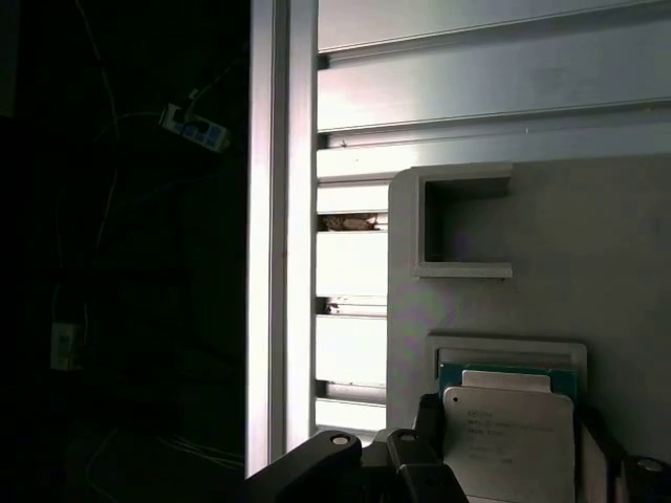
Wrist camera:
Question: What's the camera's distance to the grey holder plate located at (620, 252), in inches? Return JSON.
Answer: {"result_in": 5.3}

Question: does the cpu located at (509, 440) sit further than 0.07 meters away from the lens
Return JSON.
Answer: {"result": true}

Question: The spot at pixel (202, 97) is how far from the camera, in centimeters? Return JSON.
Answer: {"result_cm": 111.4}

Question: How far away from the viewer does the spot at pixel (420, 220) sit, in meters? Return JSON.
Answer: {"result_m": 0.138}

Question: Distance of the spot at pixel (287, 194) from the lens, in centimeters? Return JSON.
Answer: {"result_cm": 18.7}

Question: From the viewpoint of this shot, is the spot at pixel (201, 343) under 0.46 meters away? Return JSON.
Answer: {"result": false}

